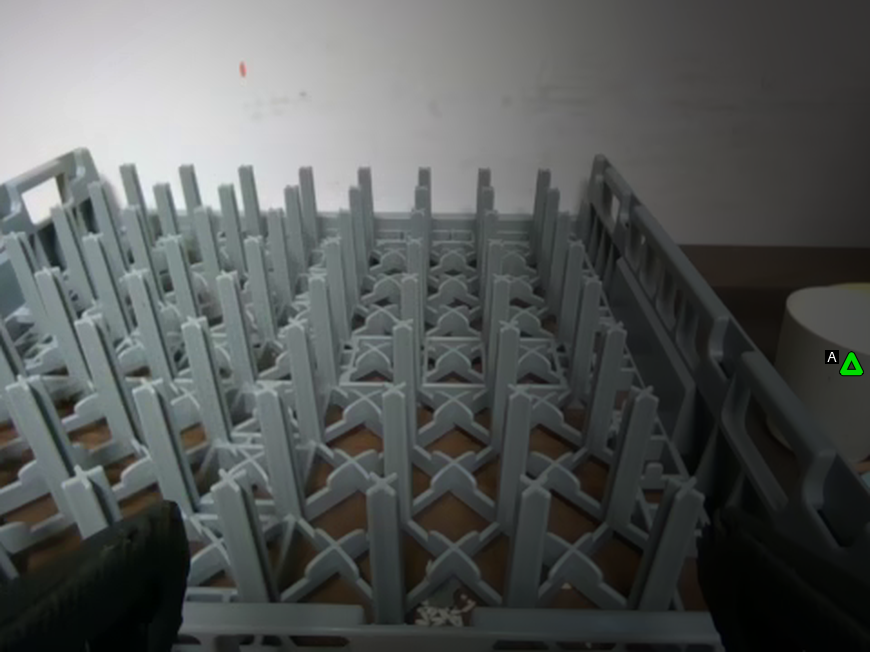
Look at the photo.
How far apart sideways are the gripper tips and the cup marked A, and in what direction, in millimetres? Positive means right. 203
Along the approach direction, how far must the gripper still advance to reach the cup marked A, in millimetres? 185
